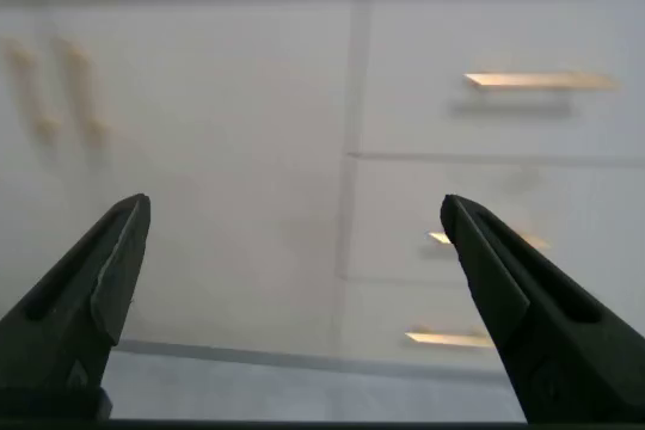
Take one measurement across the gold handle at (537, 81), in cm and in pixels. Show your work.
Physical size ≈ 18.0 cm
Opposite edges: (471, 81), (614, 81)
Size in the image = 614 - 471 = 143 px
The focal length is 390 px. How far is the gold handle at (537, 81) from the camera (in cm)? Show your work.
Depth = focal length · physical size / size in the image = 390 · 18.0 / 143 = 49.1 cm
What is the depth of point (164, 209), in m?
0.647
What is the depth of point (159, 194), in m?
0.625
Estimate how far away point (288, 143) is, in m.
0.557
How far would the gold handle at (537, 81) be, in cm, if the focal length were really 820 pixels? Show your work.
Depth = focal length · physical size / size in the image = 820 · 18.0 / 143 = 103.2 cm
